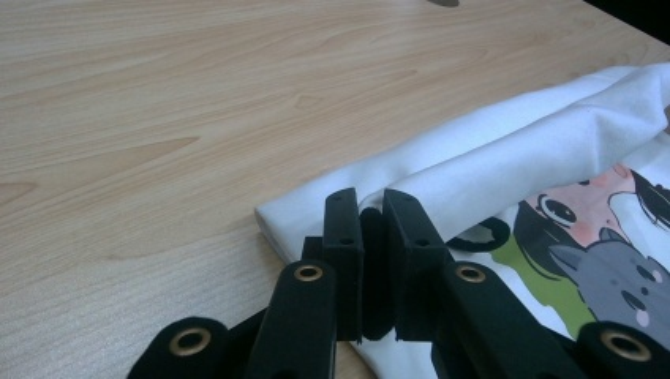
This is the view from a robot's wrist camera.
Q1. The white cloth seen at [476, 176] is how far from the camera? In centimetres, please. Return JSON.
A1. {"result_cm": 15.1}

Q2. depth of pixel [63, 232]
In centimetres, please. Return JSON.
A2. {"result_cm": 14.0}

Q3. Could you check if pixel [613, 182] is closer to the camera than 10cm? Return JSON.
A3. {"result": false}

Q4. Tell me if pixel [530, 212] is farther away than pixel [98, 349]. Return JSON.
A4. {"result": true}

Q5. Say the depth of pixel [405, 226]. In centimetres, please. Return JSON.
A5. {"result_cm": 8.2}

